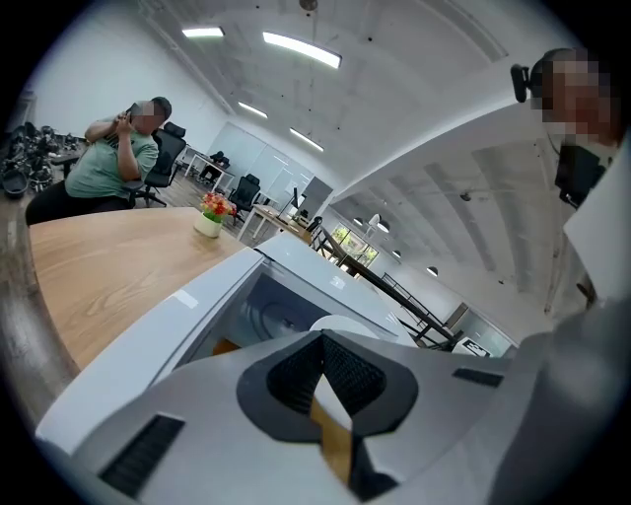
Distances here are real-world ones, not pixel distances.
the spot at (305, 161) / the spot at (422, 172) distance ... 3.55 m
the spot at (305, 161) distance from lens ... 4.49 m
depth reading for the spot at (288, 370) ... 0.07 m
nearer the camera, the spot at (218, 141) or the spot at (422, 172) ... the spot at (422, 172)
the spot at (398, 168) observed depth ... 1.47 m
